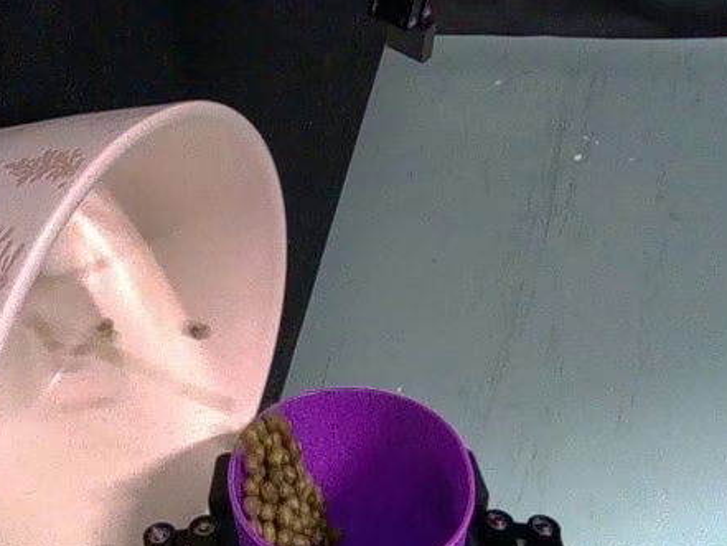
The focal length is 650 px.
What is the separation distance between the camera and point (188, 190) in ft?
0.655

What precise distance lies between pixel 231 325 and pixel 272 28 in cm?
19.5

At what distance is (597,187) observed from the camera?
0.791 m

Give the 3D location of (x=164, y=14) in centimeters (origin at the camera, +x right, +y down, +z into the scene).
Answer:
(-8.1, -10.6, 25.3)

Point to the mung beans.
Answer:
(281, 487)

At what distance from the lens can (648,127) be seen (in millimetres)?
798

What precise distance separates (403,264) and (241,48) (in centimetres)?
51.1

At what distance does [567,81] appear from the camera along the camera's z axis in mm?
829

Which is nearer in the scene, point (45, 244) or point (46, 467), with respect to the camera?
point (45, 244)

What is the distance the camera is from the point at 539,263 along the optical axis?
2.562 ft

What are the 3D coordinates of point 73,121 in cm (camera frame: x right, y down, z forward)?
(-6.8, -3.5, 14.4)

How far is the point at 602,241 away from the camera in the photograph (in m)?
0.775

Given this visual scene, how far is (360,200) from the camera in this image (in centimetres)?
84.0

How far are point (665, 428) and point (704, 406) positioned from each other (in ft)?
0.151

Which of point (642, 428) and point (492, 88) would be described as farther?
point (492, 88)

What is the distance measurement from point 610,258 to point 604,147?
0.450 ft

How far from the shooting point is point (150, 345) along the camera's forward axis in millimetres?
224

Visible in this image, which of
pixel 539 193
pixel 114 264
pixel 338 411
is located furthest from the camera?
pixel 539 193
